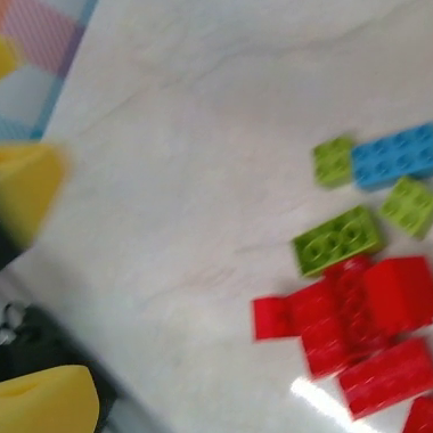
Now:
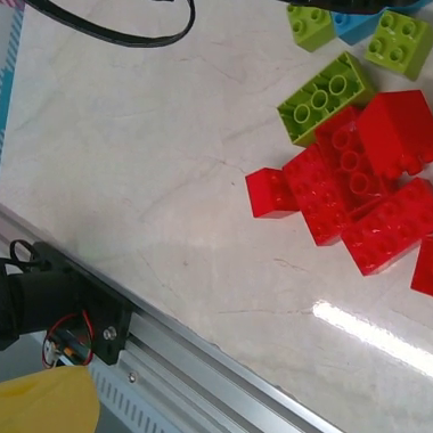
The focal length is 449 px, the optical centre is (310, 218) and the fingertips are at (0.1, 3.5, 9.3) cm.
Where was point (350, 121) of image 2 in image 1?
[358, 270]
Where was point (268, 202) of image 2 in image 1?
[270, 328]
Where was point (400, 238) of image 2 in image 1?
[392, 392]
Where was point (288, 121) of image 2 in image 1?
[300, 254]
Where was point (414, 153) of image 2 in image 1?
[414, 318]
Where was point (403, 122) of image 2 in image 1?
[407, 288]
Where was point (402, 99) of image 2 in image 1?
[408, 265]
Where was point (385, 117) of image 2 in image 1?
[391, 281]
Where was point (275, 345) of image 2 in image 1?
out of view
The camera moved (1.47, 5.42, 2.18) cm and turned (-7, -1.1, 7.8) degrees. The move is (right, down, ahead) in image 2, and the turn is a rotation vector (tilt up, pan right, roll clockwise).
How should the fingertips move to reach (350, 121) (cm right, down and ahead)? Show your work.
Match in image 1: (358, 270)
Lens distortion: small
With the camera's turn undone = (358, 270) rotated by (7, 1.1, -7.8) degrees = (369, 208)
Parallax in y = 208 − 121 = 87 px
Pixels from centre = 208 − 218 = -10 px
Depth = (focal length × move down − pixels from centre × move ahead) ÷ parallax = (449 × 5.42 − (-10) × 2.18) ÷ 87 = (2433.58 − (-21.8)) ÷ 87 = 2455.38 ÷ 87 = 28.2 cm
Right of the camera = (x − centre x) × depth ÷ focal length = (350 − 310) × 28.2 ÷ 449 = 2.5 cm
Down from the camera = (y − centre y) × depth ÷ focal length = (121 − 218) × 28.2 ÷ 449 = -6.1 cm
From the fingertips = (right, down, depth) − fingertips = (2.5, -6.1, 28.2) − (0.1, 3.5, 9.3) = (2.4, -9.6, 18.9) cm
Would the fingertips close on that exact spot? no
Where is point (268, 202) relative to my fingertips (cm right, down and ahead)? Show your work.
Match in image 1: (270, 328)
Lens distortion: small
With the camera's turn undone = (270, 328) rotated by (7, 1.1, -7.8) degrees = (291, 275)
Parallax in y = 275 − 202 = 73 px
Pixels from centre = 275 − 218 = 57 px
Depth = (focal length × move down − pixels from centre × move ahead) ÷ parallax = (449 × 5.42 − 57 × 2.18) ÷ 73 = (2433.58 − 124.26) ÷ 73 = 2309.32 ÷ 73 = 31.6 cm
Right of the camera = (x − centre x) × depth ÷ focal length = (268 − 310) × 31.6 ÷ 449 = -3.0 cm
Down from the camera = (y − centre y) × depth ÷ focal length = (202 − 218) × 31.6 ÷ 449 = -1.1 cm
From the fingertips = (right, down, depth) − fingertips = (-3.0, -1.1, 31.6) − (0.1, 3.5, 9.3) = (-3.1, -4.6, 22.3) cm
Would the fingertips close on that exact spot? no
